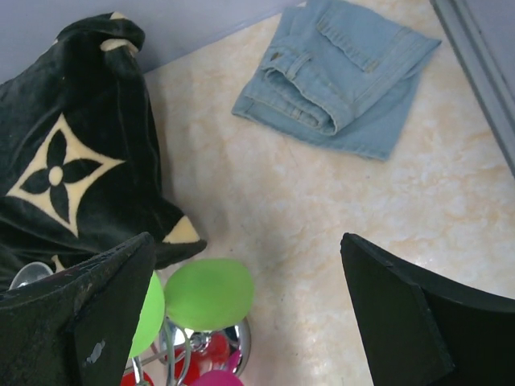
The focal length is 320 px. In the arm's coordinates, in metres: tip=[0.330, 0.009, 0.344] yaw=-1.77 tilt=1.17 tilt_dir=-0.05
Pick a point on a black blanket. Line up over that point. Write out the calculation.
Black blanket: at (81, 169)
Where the gripper would land: (326, 269)
Error right in the image ≈ -0.279 m
Error up in the image ≈ 0.118 m
Image right, in the arm's axes = (cos(yaw), sin(yaw)) = (cos(-1.77), sin(-1.77)) = (-0.198, -0.980)
Image up, in the arm's axes = (-sin(yaw), cos(yaw)) = (0.980, -0.198)
Move = error right * image right + error up * image up = -0.279 * (-0.198, -0.980) + 0.118 * (0.980, -0.198) = (0.171, 0.250) m
Goal = tip + move = (0.330, 0.009) + (0.171, 0.250) = (0.501, 0.259) m
Length of the move = sqrt(0.171^2 + 0.250^2) = 0.303 m
Already lined up (within 0.02 m)? 0.303 >= 0.02, so no
